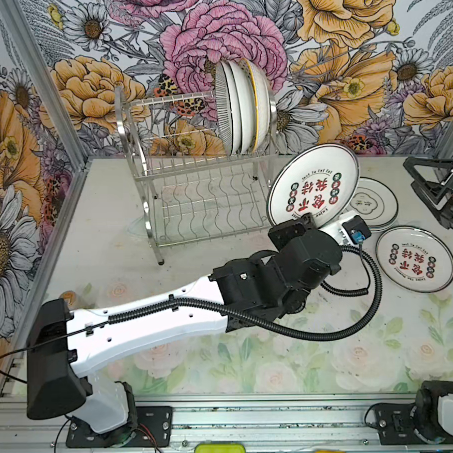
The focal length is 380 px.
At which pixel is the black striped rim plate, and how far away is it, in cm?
(226, 92), 72.3 cm
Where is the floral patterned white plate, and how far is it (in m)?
(408, 254), 1.008 m
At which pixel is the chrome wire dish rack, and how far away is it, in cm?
(166, 106), 112.6 cm
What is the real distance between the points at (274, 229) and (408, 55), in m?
0.704
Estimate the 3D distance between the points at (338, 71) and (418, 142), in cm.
40.7
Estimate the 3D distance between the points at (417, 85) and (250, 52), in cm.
48.6
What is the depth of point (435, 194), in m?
0.503
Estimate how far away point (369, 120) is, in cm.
117.4
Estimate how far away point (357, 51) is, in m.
1.000
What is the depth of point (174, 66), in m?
1.028
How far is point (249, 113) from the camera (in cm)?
74.9
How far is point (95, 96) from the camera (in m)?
1.093
